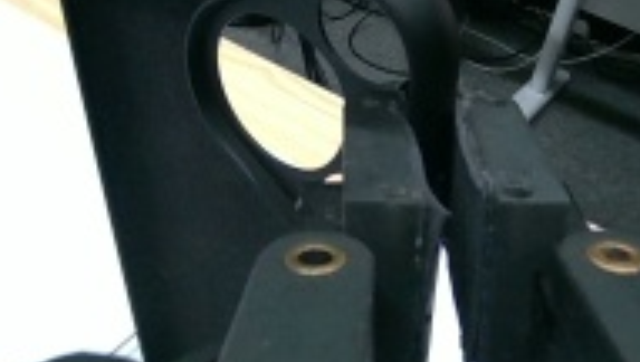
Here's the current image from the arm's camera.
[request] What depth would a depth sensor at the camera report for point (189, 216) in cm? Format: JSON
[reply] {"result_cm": 17.4}
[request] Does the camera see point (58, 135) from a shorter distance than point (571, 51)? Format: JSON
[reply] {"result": true}
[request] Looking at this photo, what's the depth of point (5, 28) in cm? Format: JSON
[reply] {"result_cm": 43.5}
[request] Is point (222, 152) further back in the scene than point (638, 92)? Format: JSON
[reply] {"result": false}
